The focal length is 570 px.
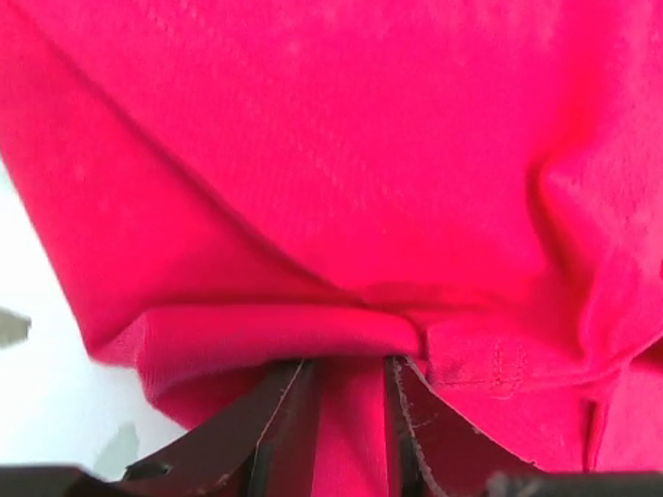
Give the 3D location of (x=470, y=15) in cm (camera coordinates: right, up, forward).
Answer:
(3.7, 6.2, 14.7)

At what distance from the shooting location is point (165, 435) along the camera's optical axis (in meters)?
0.145

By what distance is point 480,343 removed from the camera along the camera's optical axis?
15.4 centimetres

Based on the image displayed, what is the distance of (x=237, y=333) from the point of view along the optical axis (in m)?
0.137

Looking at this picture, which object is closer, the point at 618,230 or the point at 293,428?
the point at 293,428

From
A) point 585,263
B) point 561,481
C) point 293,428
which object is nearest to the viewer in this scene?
point 561,481

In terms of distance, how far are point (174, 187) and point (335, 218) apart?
3.9 centimetres

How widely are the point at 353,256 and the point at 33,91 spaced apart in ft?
0.259

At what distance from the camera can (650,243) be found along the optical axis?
16.4 cm

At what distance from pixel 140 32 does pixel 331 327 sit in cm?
8.0

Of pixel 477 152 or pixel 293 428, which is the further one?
pixel 477 152

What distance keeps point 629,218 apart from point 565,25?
0.192 ft

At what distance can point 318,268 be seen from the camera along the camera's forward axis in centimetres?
14.2

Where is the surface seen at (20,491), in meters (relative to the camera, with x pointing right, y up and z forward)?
(-0.018, -0.014, 0.034)

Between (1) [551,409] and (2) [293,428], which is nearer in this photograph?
(2) [293,428]

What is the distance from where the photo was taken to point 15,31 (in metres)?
0.121

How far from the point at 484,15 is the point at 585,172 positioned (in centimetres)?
5.2

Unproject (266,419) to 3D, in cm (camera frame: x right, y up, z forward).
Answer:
(-1.1, -2.8, 9.4)

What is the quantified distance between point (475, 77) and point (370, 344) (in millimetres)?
77

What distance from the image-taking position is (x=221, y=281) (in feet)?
0.458

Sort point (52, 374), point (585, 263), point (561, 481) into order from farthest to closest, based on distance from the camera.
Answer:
point (585, 263), point (52, 374), point (561, 481)

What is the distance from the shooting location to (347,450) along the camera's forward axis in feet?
0.510

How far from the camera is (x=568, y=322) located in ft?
0.529
